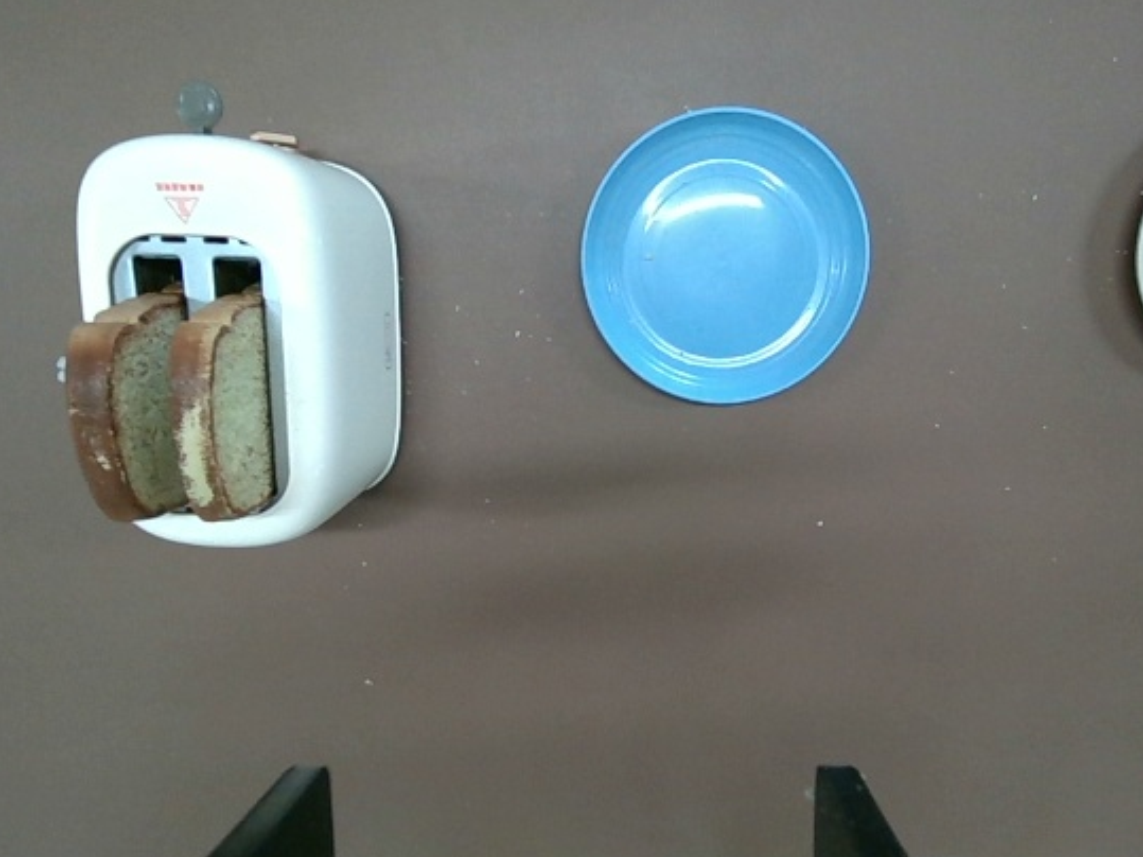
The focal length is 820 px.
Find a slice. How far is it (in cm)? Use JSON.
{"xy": [119, 399], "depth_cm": 37.6}
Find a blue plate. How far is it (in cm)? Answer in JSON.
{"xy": [728, 242], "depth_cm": 57.8}
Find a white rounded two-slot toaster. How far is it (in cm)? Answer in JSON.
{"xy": [213, 215], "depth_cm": 42.1}
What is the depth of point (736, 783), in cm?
68.8
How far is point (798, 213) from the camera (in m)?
0.571
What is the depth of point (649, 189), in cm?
56.4
